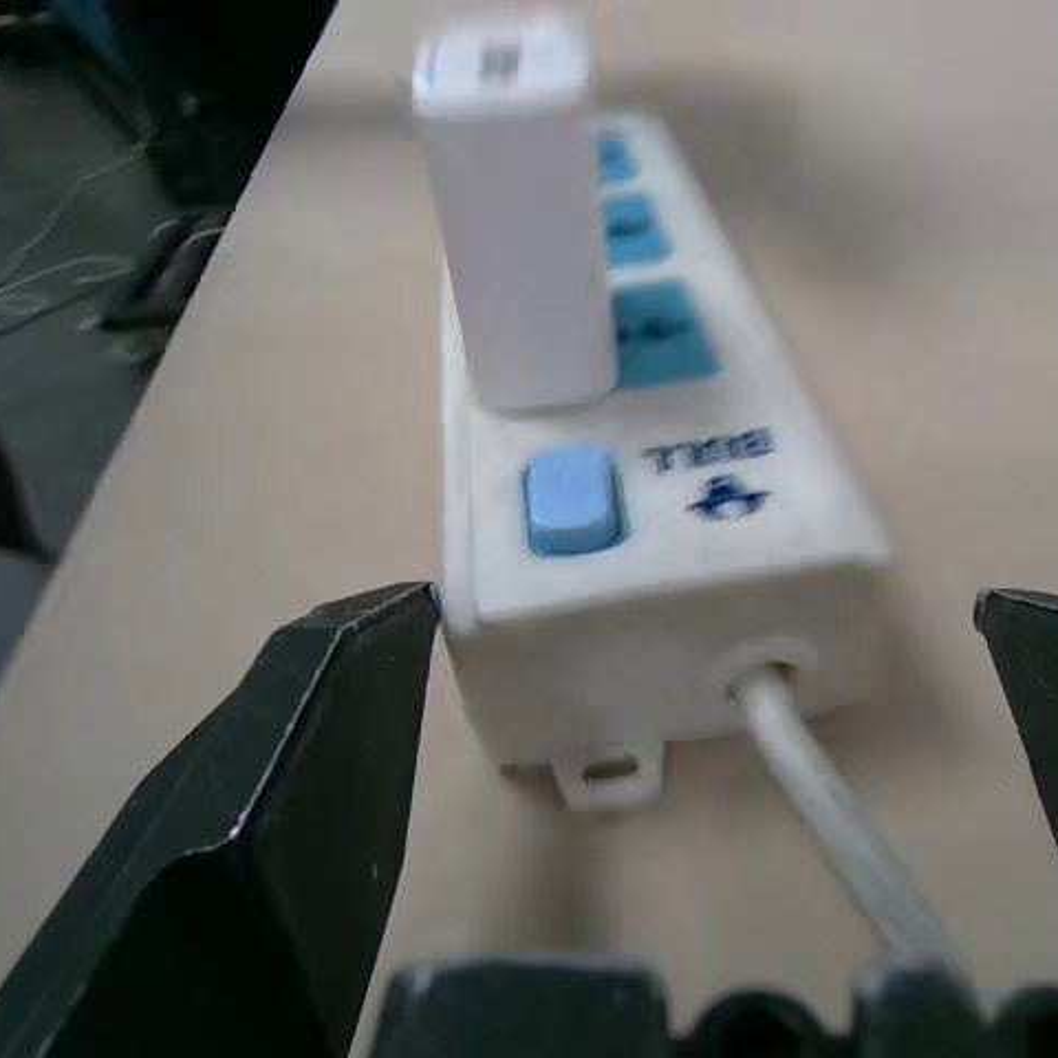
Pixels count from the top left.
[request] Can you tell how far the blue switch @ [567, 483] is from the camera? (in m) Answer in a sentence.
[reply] The blue switch @ [567, 483] appears at a camera distance of 0.111 m.
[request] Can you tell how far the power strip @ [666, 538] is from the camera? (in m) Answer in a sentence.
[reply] The power strip @ [666, 538] appears at a camera distance of 0.107 m.
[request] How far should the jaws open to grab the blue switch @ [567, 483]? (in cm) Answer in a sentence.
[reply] The blue switch @ [567, 483] measures 1.1 cm across.
